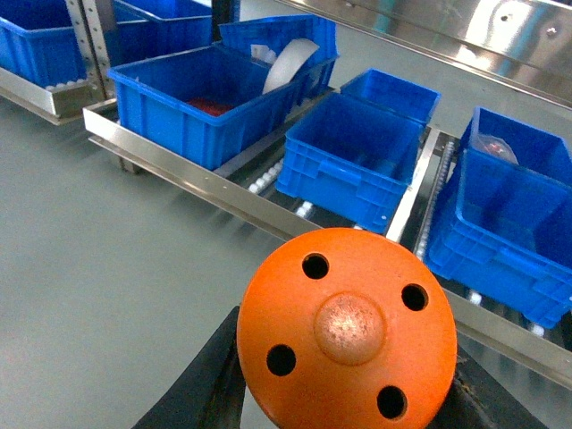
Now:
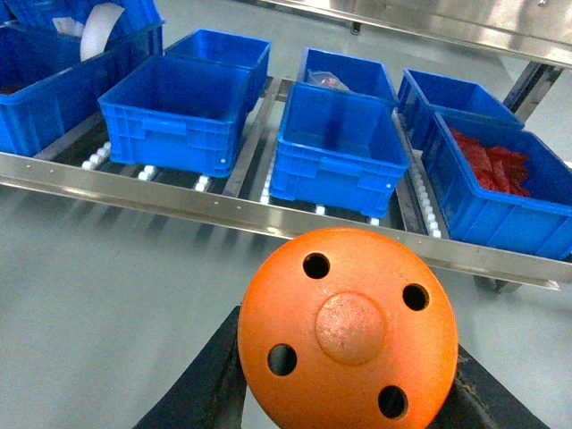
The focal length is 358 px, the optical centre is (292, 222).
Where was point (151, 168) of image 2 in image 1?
[309, 205]
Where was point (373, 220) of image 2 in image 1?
[536, 327]
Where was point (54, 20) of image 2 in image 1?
[252, 45]
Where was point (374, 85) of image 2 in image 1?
[548, 161]
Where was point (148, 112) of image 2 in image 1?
[330, 156]
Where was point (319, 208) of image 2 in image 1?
[475, 296]
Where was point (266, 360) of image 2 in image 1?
moved
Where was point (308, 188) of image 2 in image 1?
[471, 272]
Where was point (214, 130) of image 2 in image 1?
[387, 187]
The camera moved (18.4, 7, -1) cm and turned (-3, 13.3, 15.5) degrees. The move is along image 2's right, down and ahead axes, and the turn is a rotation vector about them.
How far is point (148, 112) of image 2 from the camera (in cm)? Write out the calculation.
Match in image 1: (330, 156)
Lens distortion: small
Corrected for the turn = (330, 156) rotated by (3, -13.3, -15.5) degrees = (225, 139)
Shift in x = 225 - 148 = 77 px
Pixels from centre = 225 - 292 = -67 px
Depth = (focal length · move right - pixels from centre · move ahead) / shift = (358 · 18.4 - (-67) · (-1)) / 77 = (6587.2 - 67) / 77 = 6520.2 / 77 = 84.7 cm
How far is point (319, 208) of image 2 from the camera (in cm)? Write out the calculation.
Match in image 1: (475, 296)
Lens distortion: small
Corrected for the turn = (475, 296) rotated by (3, -13.3, -15.5) degrees = (389, 235)
Shift in x = 389 - 319 = 70 px
Pixels from centre = 389 - 292 = 97 px
Depth = (focal length · move right - pixels from centre · move ahead) / shift = (358 · 18.4 - 97 · (-1)) / 70 = (6587.2 - (-97)) / 70 = 6684.2 / 70 = 95.5 cm
